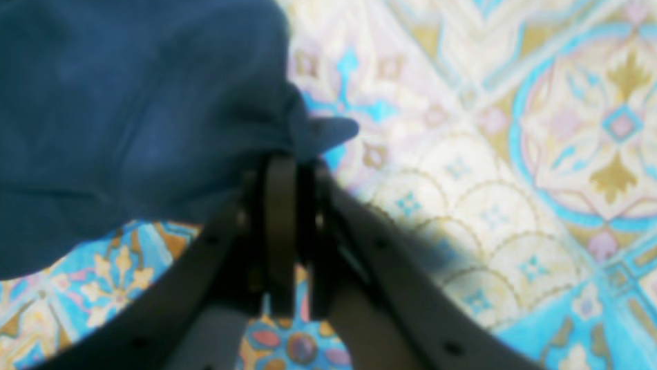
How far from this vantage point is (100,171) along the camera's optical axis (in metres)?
0.205

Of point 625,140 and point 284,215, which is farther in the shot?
point 625,140

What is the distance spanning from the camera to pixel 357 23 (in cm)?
20.5

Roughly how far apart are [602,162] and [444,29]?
94 mm

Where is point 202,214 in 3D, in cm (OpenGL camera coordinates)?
(-6.7, -1.6, -19.4)

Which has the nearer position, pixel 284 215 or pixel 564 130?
pixel 284 215

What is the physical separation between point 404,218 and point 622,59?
0.116 meters

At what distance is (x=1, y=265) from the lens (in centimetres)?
22.2

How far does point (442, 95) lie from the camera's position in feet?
0.638

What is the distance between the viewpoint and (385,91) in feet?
0.656

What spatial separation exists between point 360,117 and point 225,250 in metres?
0.137

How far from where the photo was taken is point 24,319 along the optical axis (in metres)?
0.240

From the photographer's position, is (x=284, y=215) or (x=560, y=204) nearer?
(x=284, y=215)

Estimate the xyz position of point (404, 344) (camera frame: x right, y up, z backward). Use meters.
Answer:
(0.012, -0.026, -0.061)

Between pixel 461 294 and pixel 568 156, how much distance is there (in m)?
0.079

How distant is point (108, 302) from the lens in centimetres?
22.7

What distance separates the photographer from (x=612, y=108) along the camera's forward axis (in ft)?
0.593

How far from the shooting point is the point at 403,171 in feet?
0.644

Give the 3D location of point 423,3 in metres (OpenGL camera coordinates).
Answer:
(0.046, 0.089, -0.198)

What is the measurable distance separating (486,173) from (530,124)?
1.15 inches

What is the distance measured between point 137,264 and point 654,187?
0.264 meters
